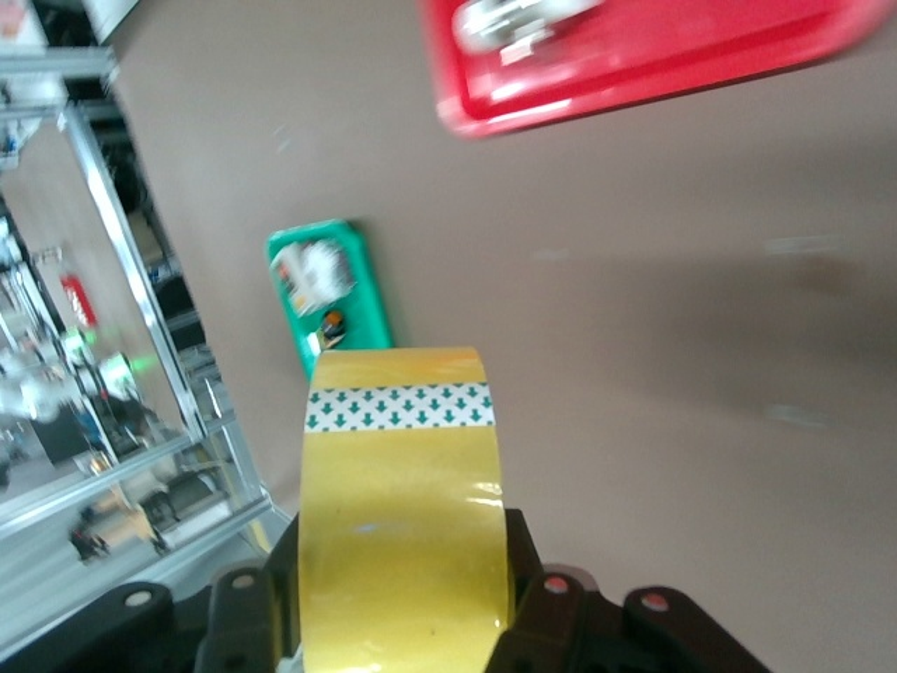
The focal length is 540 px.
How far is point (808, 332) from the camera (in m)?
0.382
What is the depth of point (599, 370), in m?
0.529
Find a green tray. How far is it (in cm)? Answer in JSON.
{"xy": [362, 307], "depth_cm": 78.8}
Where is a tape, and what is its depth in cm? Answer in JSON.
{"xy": [402, 546], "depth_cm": 12.2}
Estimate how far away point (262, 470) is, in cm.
150.9
